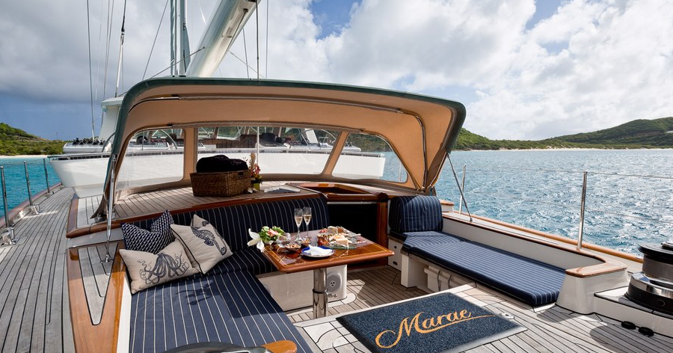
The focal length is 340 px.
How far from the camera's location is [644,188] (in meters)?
21.3

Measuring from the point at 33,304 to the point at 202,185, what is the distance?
74.7 inches

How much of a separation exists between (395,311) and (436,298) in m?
0.40

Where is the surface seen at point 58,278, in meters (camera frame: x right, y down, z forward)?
(-2.60, 0.95, 3.05)

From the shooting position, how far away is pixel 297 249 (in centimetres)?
251

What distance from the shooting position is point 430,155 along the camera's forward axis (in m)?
4.42

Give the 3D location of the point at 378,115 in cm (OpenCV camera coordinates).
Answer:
(52, -77, 429)

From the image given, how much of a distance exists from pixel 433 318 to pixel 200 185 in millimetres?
3046

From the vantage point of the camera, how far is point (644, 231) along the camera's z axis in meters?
11.4

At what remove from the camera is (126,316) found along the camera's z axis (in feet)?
6.22

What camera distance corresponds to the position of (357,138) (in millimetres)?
5364

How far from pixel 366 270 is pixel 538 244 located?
5.95 feet

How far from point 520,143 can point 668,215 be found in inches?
845

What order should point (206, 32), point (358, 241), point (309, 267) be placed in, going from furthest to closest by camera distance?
point (206, 32)
point (358, 241)
point (309, 267)

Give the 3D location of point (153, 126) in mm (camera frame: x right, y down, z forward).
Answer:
(-2285, -631, 4122)

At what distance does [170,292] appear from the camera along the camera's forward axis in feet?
7.64

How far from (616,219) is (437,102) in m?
13.3

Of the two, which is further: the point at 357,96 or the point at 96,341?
the point at 357,96

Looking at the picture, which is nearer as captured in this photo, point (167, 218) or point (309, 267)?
point (309, 267)

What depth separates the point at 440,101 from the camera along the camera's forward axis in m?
3.44

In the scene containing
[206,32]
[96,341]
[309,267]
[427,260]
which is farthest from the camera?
[206,32]

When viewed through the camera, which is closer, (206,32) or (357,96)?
(357,96)

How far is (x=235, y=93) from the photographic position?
3.11 metres
